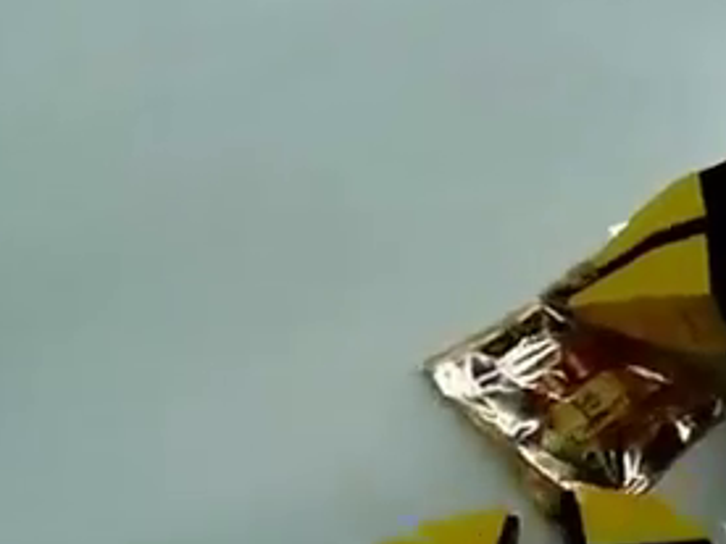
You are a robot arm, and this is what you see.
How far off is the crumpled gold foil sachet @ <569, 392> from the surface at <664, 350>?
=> A straight line from the surface at <664, 350> to the crumpled gold foil sachet @ <569, 392> would be 1.4 inches long.
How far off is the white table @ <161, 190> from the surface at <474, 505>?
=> A straight line from the surface at <474, 505> to the white table @ <161, 190> would be 6.0 inches long.
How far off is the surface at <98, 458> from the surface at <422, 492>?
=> A straight line from the surface at <422, 492> to the surface at <98, 458> would be 3.6 inches long.
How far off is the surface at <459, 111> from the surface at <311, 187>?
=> A straight line from the surface at <311, 187> to the surface at <459, 111> would be 2.8 inches long.
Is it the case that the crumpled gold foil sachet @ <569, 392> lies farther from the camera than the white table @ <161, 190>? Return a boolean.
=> false
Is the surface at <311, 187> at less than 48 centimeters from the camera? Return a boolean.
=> true
